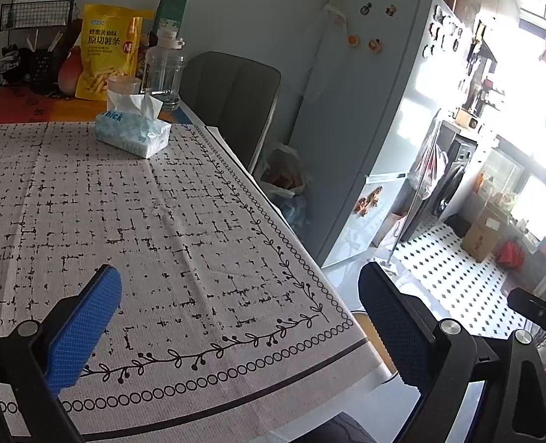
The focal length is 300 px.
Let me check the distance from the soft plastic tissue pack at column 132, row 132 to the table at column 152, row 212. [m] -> 0.200 metres
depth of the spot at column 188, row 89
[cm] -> 106.0 centimetres
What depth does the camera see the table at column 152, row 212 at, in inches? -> 16.5 inches
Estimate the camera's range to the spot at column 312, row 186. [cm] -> 151.5 centimetres
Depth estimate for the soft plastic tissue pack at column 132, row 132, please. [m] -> 0.509 metres
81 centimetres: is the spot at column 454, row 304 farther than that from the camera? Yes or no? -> Yes
